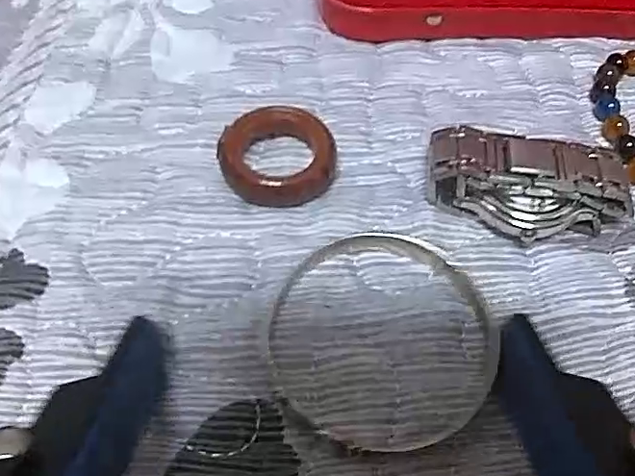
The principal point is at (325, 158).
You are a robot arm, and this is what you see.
Query: Using a camera-centered coordinate system with x right, y down, z forward, where is the metal watch, in metres?
Result: (0.047, 0.005, 0.133)
